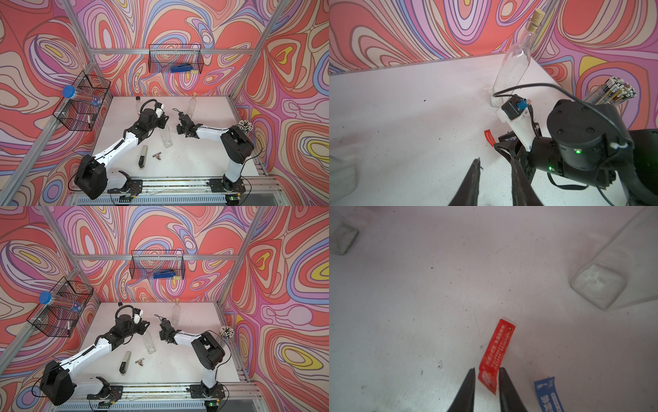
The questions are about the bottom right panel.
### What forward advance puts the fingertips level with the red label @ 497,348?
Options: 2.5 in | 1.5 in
1.5 in

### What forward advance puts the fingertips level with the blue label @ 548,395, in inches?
0.3 in

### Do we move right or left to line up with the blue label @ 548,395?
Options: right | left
right

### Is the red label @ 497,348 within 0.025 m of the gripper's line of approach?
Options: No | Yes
Yes

